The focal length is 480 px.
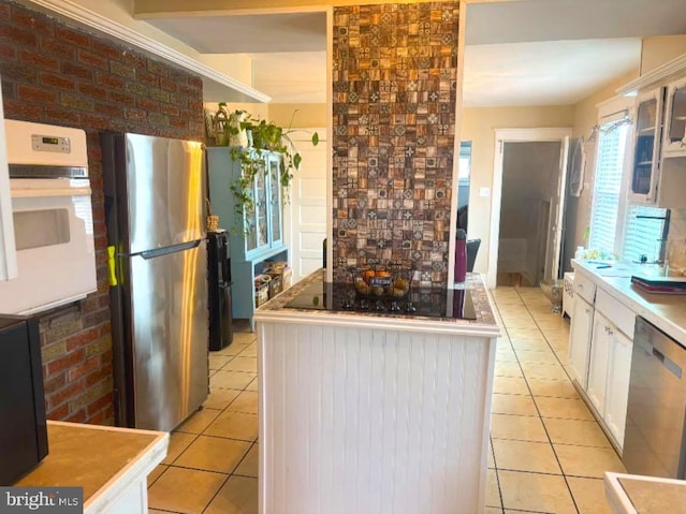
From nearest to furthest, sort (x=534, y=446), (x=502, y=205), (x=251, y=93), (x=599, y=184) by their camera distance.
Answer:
(x=534, y=446) < (x=251, y=93) < (x=599, y=184) < (x=502, y=205)

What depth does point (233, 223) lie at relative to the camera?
425 centimetres

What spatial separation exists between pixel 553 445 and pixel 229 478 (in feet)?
5.77

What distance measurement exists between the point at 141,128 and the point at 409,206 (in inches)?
59.4

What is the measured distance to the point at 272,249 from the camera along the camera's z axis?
16.3 feet

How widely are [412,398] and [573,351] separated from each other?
2048mm

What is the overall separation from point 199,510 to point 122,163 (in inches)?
63.3

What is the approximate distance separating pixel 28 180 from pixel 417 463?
1.75 m

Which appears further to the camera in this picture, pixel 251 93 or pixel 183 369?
pixel 251 93

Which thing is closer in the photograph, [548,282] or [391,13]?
[391,13]

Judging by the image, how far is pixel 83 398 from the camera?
228 cm

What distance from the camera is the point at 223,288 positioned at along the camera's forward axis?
4064 mm

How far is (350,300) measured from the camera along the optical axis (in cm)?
207

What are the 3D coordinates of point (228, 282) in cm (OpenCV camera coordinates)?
(-98, 22, 413)

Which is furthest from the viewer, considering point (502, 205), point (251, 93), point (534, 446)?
point (502, 205)

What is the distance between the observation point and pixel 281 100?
5.98 meters

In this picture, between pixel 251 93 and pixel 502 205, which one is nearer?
pixel 251 93

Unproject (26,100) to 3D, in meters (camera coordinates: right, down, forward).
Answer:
(-1.23, -0.61, 1.88)

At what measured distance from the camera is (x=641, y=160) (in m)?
3.03

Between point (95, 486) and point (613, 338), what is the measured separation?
8.43 ft

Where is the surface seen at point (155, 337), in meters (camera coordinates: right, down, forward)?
(-0.98, 0.42, 2.54)

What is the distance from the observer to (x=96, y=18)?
80.7 inches

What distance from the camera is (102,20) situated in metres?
2.09
